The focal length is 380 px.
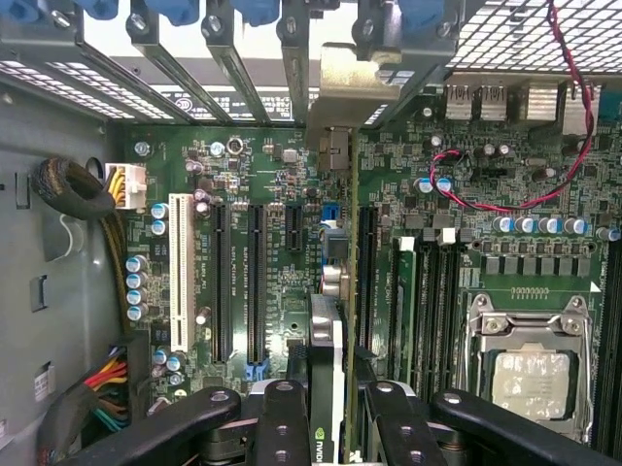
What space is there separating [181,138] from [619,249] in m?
0.253

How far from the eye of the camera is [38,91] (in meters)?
0.142

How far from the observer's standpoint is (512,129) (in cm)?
20.8

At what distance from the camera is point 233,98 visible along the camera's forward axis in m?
0.159

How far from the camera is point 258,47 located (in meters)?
0.107

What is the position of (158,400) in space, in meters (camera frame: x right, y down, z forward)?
(-0.088, 0.095, 0.221)

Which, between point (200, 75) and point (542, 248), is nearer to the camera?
point (200, 75)

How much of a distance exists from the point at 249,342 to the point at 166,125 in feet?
0.426

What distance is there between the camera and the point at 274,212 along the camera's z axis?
0.703 ft

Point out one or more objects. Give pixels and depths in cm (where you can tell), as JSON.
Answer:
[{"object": "green motherboard", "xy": [273, 185], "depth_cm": 21.3}, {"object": "red wire", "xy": [501, 208]}, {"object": "gpu", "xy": [326, 335]}, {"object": "CPU socket", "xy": [530, 373], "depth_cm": 21.6}]

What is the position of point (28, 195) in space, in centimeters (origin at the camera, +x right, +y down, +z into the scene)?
(-11.2, -1.7, 15.1)

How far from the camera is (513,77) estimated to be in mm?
176

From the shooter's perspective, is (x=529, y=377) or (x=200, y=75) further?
(x=529, y=377)

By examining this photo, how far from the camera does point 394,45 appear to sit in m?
0.102

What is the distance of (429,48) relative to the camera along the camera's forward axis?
0.102 metres

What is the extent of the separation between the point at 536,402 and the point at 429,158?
153mm

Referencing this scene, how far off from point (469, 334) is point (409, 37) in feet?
0.566

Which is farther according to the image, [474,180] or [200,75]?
[474,180]
